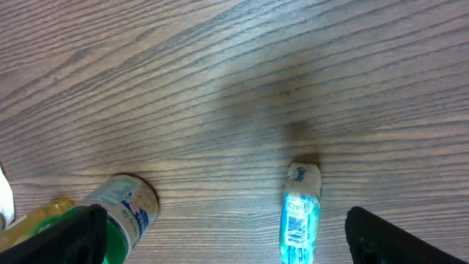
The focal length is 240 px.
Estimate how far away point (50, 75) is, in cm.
23.4
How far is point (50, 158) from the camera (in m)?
0.269
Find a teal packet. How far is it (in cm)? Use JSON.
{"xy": [302, 194], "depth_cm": 16.8}
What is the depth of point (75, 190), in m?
0.278
